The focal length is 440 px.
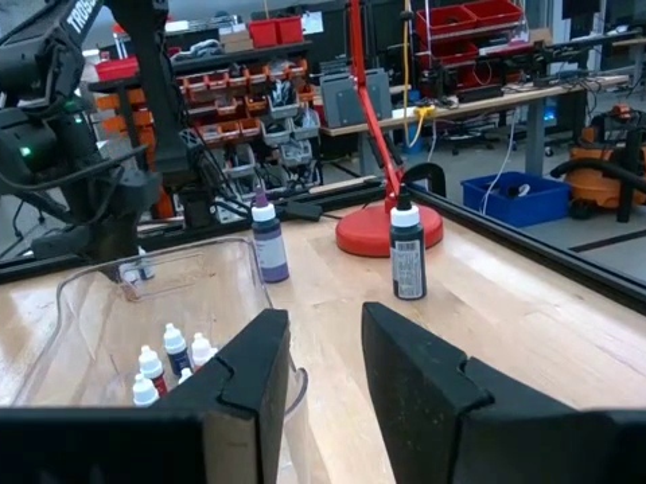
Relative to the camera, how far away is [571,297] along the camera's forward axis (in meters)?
0.437

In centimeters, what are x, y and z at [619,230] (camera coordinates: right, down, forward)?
(135.0, -5.2, 210.5)

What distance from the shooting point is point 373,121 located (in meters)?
0.640

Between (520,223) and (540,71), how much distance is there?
147.9 cm

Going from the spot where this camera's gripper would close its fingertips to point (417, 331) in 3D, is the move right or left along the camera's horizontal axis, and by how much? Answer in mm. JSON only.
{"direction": "right", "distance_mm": 18}

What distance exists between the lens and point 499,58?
11.452 feet

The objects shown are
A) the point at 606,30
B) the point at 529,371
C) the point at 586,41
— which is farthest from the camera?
the point at 606,30

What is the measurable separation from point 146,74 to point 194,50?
1693mm

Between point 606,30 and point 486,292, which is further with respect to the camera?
point 606,30

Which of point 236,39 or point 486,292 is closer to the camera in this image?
point 486,292

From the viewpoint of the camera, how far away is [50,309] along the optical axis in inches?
22.02

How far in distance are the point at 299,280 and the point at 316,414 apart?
0.236 metres

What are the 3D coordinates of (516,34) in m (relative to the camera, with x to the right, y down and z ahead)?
(1.529, -1.660, 3.602)

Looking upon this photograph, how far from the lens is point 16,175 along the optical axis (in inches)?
14.94

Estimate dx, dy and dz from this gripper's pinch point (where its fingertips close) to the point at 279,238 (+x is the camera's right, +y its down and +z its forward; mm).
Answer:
(-56, -23, 430)

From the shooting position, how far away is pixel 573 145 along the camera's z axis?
2299mm

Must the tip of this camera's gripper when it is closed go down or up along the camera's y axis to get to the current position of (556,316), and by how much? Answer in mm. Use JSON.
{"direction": "down", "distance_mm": 49}

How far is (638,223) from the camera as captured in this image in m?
2.133

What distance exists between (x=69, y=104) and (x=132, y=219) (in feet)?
0.453

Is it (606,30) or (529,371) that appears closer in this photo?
(529,371)

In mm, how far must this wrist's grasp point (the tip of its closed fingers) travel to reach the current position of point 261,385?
47

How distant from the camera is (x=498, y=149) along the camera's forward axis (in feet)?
10.793

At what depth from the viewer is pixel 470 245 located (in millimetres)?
577

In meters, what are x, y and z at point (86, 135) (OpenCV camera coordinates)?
(-0.255, -0.115, 0.446)

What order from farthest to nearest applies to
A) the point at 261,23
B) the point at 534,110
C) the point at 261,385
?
the point at 534,110
the point at 261,23
the point at 261,385

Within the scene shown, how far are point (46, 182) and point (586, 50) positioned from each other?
3683mm

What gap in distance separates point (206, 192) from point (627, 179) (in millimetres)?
2109
